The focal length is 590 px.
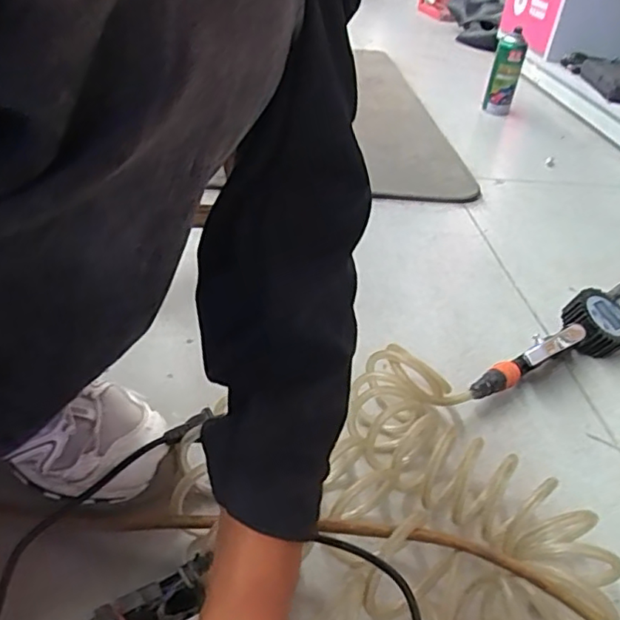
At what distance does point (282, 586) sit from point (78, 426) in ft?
0.71

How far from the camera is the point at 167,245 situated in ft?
0.80

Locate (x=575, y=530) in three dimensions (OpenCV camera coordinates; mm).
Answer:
(199, 165, 440)

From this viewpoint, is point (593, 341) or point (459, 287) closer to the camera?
point (593, 341)

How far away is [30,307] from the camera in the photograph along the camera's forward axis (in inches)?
10.81

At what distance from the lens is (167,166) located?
20.4 centimetres

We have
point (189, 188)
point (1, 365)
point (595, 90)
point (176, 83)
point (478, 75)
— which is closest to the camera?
point (176, 83)

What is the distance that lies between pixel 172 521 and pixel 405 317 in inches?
15.35

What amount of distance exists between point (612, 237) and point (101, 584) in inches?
36.96

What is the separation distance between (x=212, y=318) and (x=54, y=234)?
11.8 cm

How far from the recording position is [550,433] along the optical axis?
1.895 ft

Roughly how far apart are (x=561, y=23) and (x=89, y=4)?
69.80 inches

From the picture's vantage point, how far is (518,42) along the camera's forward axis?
4.469 feet

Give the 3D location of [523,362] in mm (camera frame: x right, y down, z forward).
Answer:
(222, 55, 612)

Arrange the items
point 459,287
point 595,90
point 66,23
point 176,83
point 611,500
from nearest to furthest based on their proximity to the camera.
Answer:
point 66,23 → point 176,83 → point 611,500 → point 459,287 → point 595,90

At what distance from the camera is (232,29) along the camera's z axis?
0.545 feet

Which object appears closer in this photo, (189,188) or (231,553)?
(189,188)

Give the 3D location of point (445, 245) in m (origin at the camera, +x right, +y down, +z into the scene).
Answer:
(0.200, -0.096, 0.874)

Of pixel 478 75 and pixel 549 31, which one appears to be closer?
pixel 549 31

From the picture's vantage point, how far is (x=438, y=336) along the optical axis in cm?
68.4

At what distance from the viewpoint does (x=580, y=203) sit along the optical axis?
3.746 feet

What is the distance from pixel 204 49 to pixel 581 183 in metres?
1.22

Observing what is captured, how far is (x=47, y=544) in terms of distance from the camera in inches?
16.59
